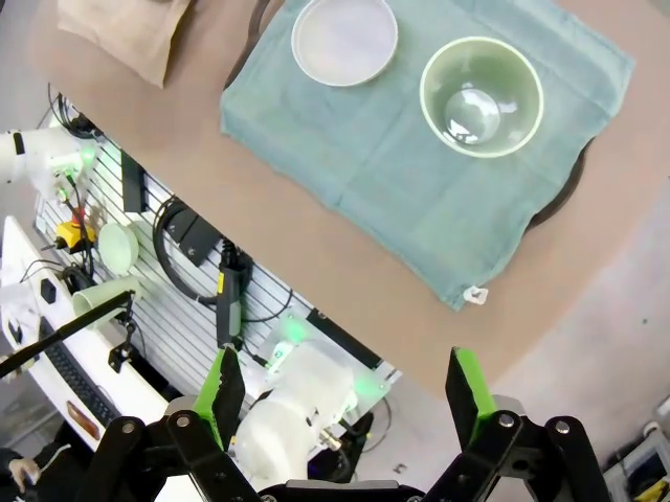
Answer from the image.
**What's the z-distance of the green cup located at 481,96 from the camera?
[A] 363 mm
[B] 252 mm
[C] 523 mm**
A

**What's the z-distance of the spot at 79,408 from the camera?
[A] 634 mm
[B] 966 mm**
B

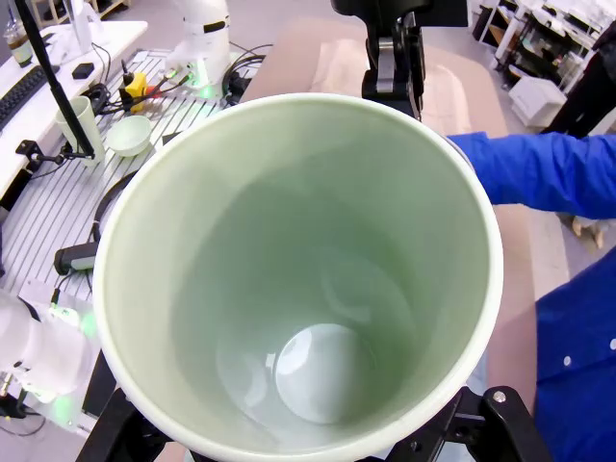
**What's the z-distance of the spot at 440,119 from the camera?
[A] 377 mm
[B] 211 mm
[C] 118 mm
[D] 676 mm**
D

**What's the z-distance of the spot at 575,68 from the camera?
[A] 6556 mm
[B] 2109 mm
[C] 11559 mm
[D] 3718 mm**
B

